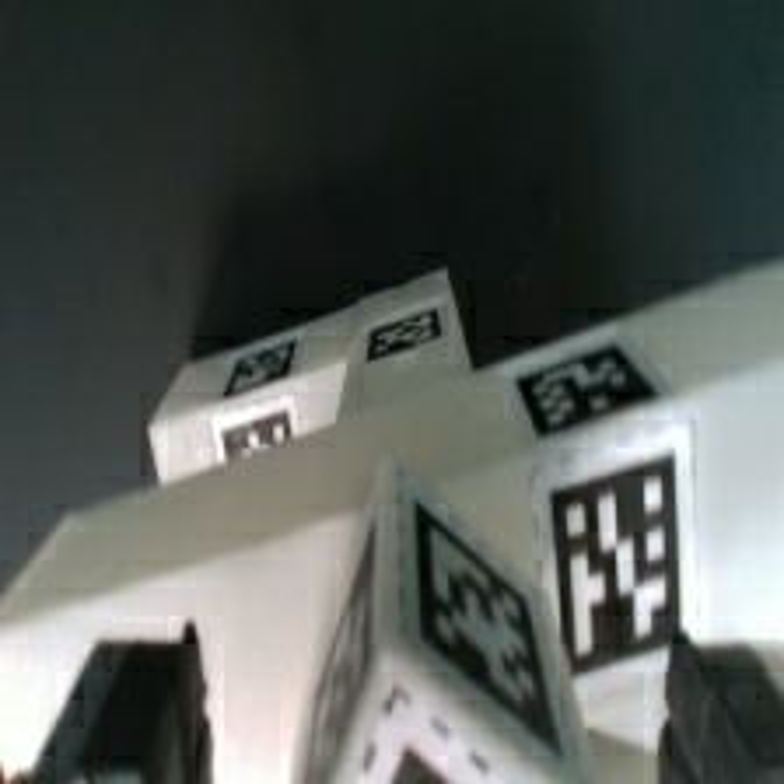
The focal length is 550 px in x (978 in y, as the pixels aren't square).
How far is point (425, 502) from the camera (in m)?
0.083
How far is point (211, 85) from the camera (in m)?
0.175
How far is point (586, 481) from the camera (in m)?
0.090
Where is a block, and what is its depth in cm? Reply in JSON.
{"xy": [411, 337], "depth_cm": 14.9}
